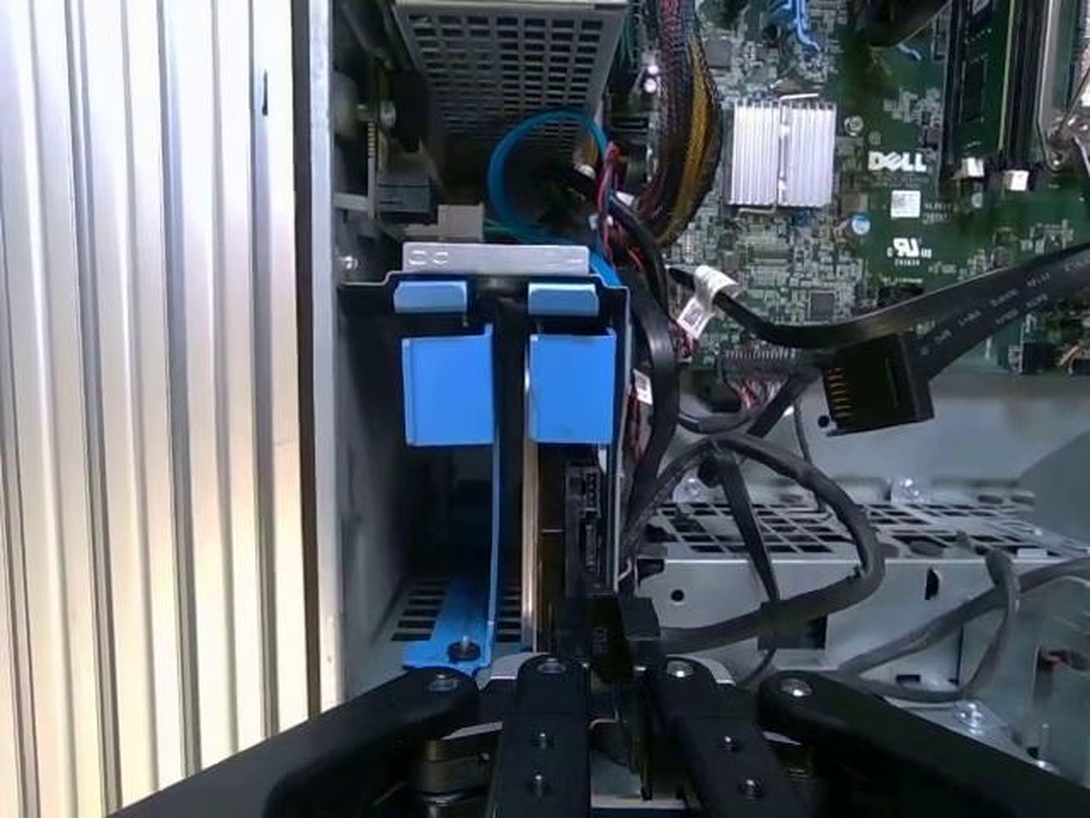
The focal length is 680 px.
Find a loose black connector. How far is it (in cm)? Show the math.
Location: (877, 384)
Endpoints: (828, 397), (920, 374)
Size in the image = √((920 - 828)² + (397 - 374)²) = 95 px
Real size ≈ 1.4 cm
Distance from the camera = focal length · real size / size in the image = 680 · 1.4 / 95 = 10.0 cm
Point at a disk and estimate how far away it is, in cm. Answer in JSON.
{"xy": [573, 391], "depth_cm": 16.2}
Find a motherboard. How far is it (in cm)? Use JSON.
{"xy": [852, 222], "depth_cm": 29.0}
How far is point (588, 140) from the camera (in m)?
0.218
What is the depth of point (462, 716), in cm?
10.8
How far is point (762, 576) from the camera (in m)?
0.225
